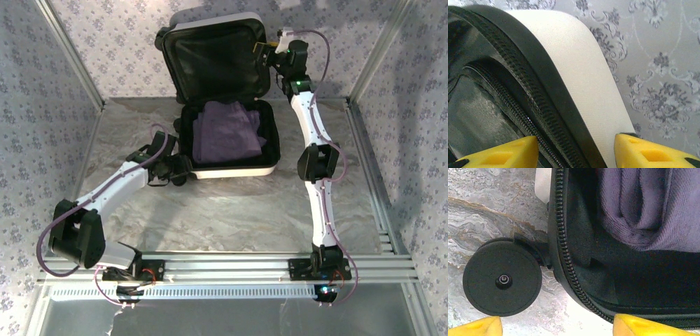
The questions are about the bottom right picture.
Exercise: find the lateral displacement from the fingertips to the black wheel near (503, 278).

left 41 mm

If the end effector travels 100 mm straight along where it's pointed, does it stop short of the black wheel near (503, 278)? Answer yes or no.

no

